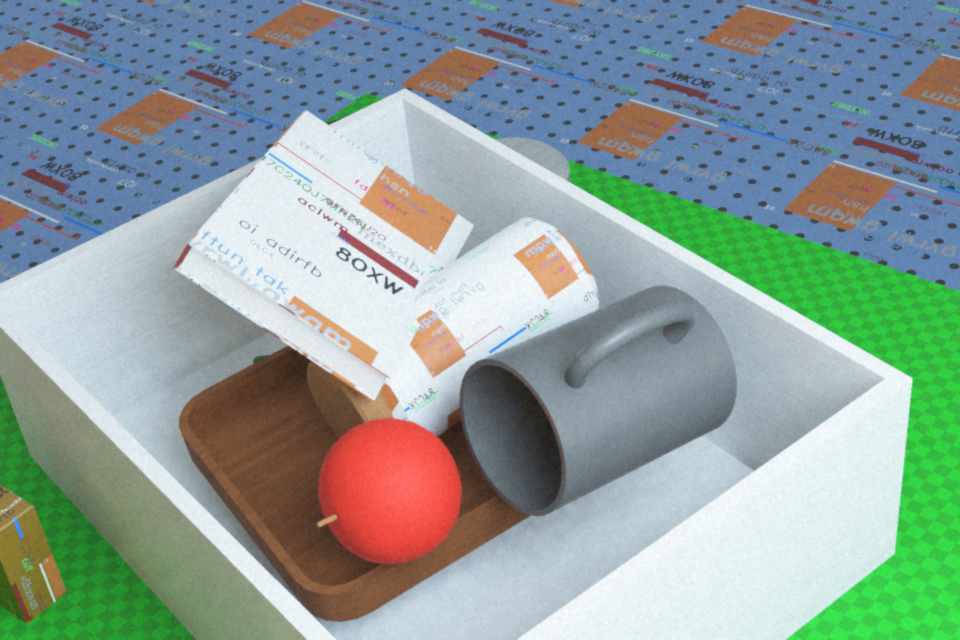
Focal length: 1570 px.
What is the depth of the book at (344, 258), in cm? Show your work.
Real span ~ 11.0 cm
Opposite edges: (237, 187), (413, 305)
Apparent span = sqrt((413 - 237)**2 + (305 - 187)**2) = 212 px
Distance = focal length * real span / apparent span = 1570 * 11.0 / 212 = 81.5 cm
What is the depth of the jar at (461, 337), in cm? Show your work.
Real span ~ 16.2 cm
Opposite edges: (332, 429), (579, 253)
Apparent span = sqrt((579 - 332)**2 + (429 - 253)**2) = 303 px
Distance = focal length * real span / apparent span = 1570 * 16.2 / 303 = 83.9 cm
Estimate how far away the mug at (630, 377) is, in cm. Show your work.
Real span ~ 13.6 cm
Opposite edges: (473, 456), (722, 332)
Apparent span = sqrt((722 - 473)**2 + (456 - 332)**2) = 278 px
Distance = focal length * real span / apparent span = 1570 * 13.6 / 278 = 76.8 cm
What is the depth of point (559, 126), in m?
2.614
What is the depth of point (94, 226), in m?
2.509
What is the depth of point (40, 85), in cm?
289.4
